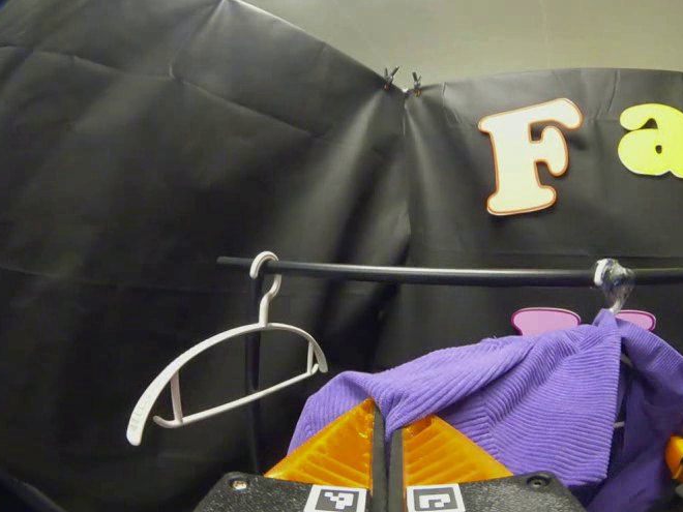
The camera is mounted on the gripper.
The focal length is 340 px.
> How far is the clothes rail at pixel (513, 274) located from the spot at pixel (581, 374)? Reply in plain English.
distance from the clothes rail at pixel (513, 274) to the spot at pixel (581, 374) is roughly 13.7 centimeters
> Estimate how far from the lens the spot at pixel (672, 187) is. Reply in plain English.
The z-distance from the camera to the spot at pixel (672, 187) is 40.3 centimeters.
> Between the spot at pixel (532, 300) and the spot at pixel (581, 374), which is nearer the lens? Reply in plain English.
Comparing the spot at pixel (581, 374) with the spot at pixel (532, 300), the nearer to the camera is the spot at pixel (581, 374).
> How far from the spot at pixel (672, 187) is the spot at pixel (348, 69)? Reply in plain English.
The actual distance between the spot at pixel (348, 69) and the spot at pixel (672, 187) is close to 85.0 centimeters.
